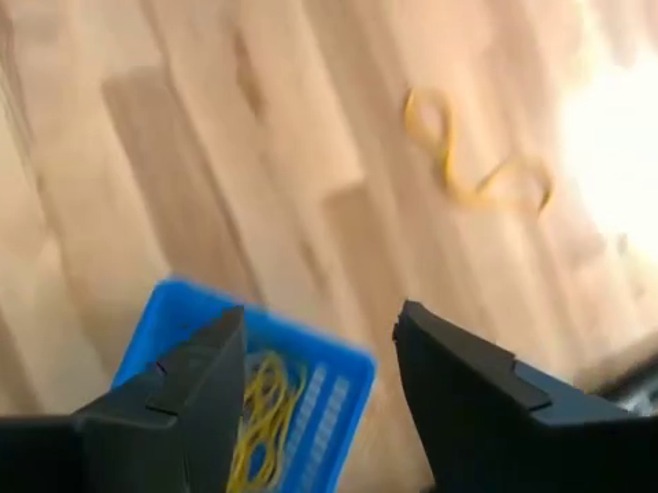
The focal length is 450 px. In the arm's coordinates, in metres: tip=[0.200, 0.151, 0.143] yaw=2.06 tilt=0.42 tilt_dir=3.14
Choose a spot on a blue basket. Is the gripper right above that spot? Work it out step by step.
Blue basket: pixel (305, 377)
Where the gripper would land: (250, 279)
Error right in the image ~ 0.032 m
Error up in the image ~ -0.058 m
Image right, in the arm's axes = (cos(yaw), sin(yaw)) = (cos(2.06), sin(2.06)) = (-0.470, 0.883)
Image up, in the arm's axes = (-sin(yaw), cos(yaw)) = (-0.883, -0.470)
Move = error right * image right + error up * image up = 0.032 * (-0.470, 0.883) + (-0.058) * (-0.883, -0.470) = (0.036, 0.056) m
New position = tip + move = (0.200, 0.151) + (0.036, 0.056) = (0.236, 0.207) m
Length of the move = sqrt(0.036**2 + 0.056**2) = 0.067 m
Lined up (within 0.02 m)? 0.067 >= 0.02, so no
